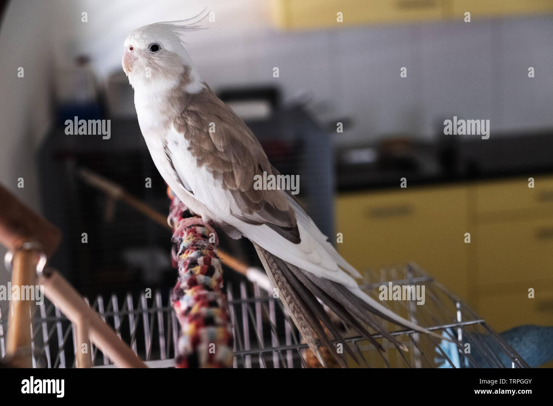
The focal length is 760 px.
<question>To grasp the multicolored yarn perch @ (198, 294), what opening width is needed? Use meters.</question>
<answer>About 0.033 meters.</answer>
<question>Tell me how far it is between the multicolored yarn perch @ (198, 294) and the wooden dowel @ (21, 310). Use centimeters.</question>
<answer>About 12.0 centimeters apart.</answer>
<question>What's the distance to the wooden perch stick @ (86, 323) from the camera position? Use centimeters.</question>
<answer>53.3 centimeters from the camera.</answer>
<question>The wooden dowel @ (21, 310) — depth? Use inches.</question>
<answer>It's roughly 20.3 inches from the lens.</answer>
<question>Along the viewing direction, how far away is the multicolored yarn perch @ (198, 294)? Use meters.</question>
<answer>That's 0.540 meters.</answer>
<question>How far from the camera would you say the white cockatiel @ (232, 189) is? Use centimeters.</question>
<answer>Its depth is about 55.8 centimeters.</answer>
